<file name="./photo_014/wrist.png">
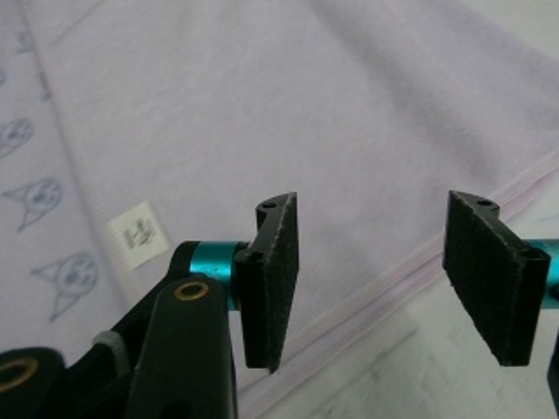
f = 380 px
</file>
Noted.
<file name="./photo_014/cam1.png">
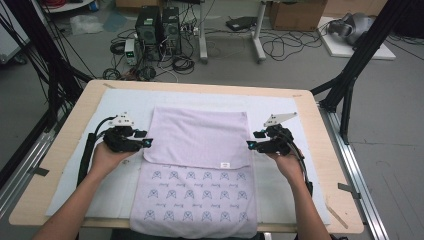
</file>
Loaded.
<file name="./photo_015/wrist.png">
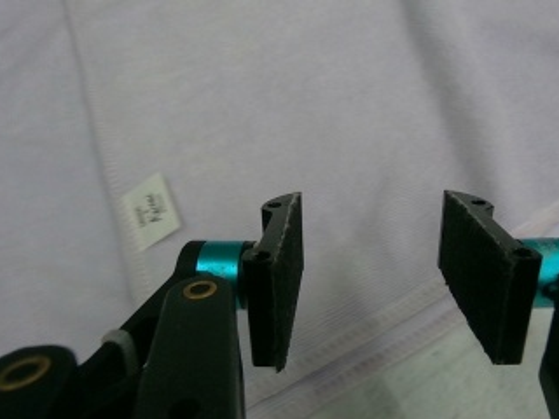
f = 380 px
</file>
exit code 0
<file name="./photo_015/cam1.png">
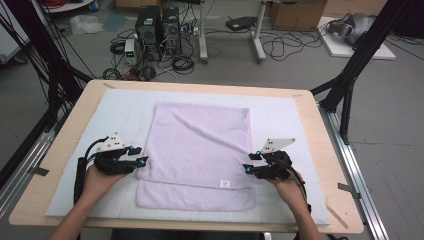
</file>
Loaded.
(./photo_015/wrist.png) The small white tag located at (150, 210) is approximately 17 mm in width.
